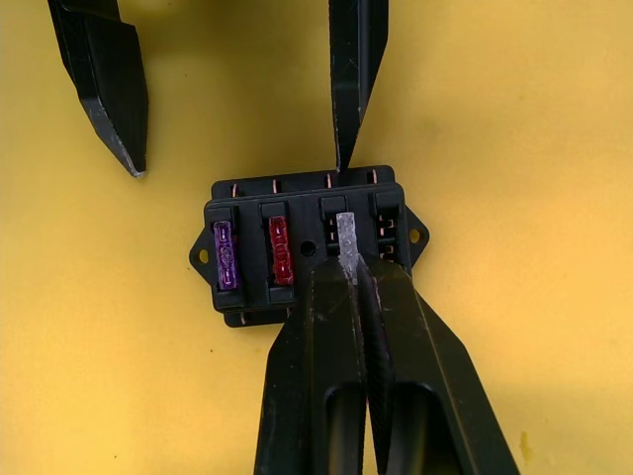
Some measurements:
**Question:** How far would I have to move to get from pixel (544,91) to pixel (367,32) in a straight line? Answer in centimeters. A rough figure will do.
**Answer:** 9cm

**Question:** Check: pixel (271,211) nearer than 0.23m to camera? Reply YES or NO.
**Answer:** YES

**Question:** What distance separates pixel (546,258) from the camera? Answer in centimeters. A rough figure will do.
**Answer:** 14cm

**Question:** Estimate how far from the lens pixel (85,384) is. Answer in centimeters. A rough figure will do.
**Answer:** 14cm

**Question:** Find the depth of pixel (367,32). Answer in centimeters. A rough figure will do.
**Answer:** 10cm

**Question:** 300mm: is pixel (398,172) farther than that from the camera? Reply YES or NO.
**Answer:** NO

